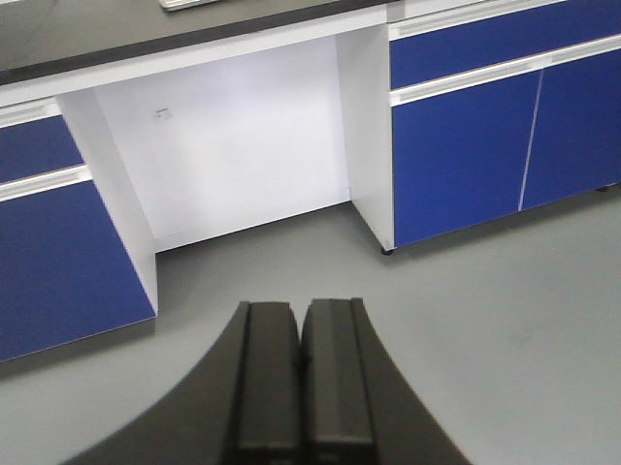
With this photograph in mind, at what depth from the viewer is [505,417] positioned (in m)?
0.960

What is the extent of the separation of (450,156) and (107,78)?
0.794 meters

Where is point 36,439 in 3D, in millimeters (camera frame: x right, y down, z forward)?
(-585, 501, 1059)

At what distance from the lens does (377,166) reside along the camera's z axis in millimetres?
1244

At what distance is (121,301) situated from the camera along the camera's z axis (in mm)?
1163

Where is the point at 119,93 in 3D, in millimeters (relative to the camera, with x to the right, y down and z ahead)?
(-460, -304, 1215)

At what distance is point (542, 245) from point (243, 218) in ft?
2.883

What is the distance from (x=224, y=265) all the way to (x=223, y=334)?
1370 millimetres

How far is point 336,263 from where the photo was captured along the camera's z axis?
54.67 inches

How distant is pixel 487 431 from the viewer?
3.091 feet

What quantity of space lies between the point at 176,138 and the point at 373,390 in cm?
130.7

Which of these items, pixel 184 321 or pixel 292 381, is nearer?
pixel 292 381

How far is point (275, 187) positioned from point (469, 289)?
63.8 centimetres

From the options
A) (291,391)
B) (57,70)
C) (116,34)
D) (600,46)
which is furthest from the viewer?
(600,46)

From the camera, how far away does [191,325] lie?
4.153ft

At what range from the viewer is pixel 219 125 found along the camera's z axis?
4.368 ft

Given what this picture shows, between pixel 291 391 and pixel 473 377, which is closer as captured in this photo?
pixel 291 391

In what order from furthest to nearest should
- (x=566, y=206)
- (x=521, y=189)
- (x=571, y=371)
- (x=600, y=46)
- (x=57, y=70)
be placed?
(x=566, y=206) → (x=521, y=189) → (x=600, y=46) → (x=571, y=371) → (x=57, y=70)

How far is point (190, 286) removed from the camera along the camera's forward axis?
139.3 centimetres

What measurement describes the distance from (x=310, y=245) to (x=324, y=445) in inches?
55.15

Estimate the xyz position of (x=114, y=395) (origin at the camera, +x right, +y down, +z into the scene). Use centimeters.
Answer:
(-43.7, 42.8, 112.2)

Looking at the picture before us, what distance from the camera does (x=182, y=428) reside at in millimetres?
70

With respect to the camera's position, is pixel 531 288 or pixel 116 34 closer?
pixel 116 34
